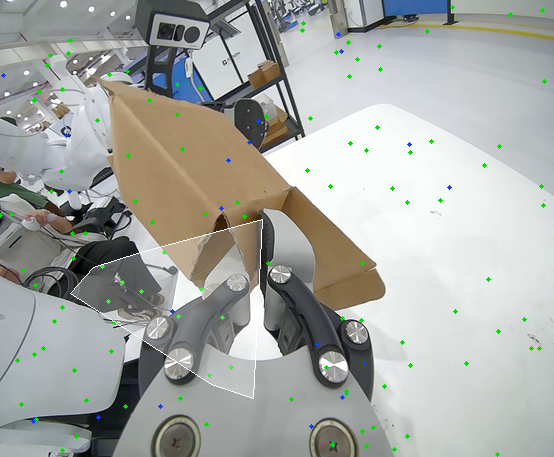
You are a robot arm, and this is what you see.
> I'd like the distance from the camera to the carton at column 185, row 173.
0.095 m
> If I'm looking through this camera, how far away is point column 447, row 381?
0.174 m
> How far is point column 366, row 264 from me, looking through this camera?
0.145 m
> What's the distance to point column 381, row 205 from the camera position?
0.334 m
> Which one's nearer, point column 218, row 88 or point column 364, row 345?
Point column 364, row 345
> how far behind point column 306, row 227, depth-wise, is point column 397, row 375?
0.043 m
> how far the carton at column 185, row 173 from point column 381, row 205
0.326 m
